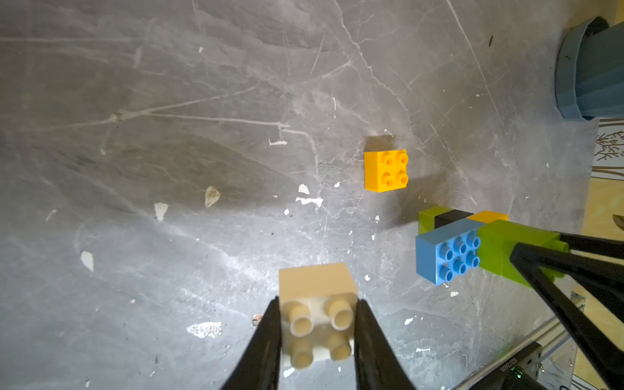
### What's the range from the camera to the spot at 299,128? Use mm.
Approximately 165 millimeters.

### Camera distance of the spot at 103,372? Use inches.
The camera is 5.2 inches from the spot at 103,372.

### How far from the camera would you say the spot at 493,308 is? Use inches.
It's 12.7 inches away.

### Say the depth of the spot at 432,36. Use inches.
8.2 inches.

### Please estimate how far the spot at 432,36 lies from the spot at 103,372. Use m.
Roughly 0.352 meters.

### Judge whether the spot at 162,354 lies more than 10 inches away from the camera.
No

